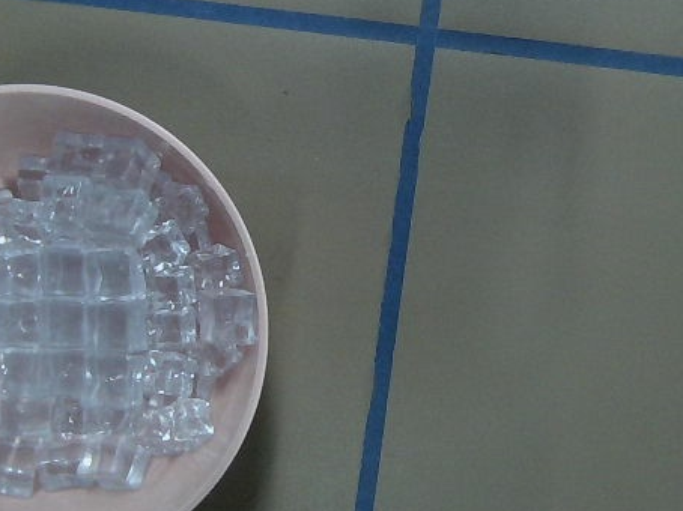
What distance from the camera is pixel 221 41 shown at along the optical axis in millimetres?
376

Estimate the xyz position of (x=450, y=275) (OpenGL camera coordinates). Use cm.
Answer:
(5.9, -1.1, -37.5)

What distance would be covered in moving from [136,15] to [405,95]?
0.152 metres

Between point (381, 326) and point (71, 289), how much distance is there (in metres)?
0.158

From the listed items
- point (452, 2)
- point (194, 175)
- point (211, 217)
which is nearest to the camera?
point (194, 175)

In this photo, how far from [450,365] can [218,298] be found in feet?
0.434

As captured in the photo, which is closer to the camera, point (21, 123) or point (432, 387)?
point (21, 123)

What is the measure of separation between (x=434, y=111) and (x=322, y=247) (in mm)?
94

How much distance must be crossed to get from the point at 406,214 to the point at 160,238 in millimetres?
130

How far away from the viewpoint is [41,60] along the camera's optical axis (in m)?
0.380

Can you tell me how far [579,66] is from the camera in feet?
1.212

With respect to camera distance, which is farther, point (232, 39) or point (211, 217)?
point (232, 39)

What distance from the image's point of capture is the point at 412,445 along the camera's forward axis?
1.241 ft

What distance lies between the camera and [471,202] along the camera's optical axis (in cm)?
37.4

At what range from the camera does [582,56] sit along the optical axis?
0.369m

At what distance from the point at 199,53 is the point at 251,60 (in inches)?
1.14

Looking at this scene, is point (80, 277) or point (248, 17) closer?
point (80, 277)

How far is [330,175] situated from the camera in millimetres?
376

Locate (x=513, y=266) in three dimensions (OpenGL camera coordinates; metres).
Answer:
(0.093, -0.006, -0.374)

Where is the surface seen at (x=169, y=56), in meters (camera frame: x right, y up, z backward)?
(-0.093, 0.108, -0.377)

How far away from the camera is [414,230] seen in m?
0.375

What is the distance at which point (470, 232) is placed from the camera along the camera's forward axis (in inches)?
14.73

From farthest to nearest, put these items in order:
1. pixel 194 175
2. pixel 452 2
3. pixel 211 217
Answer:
pixel 452 2 > pixel 211 217 > pixel 194 175
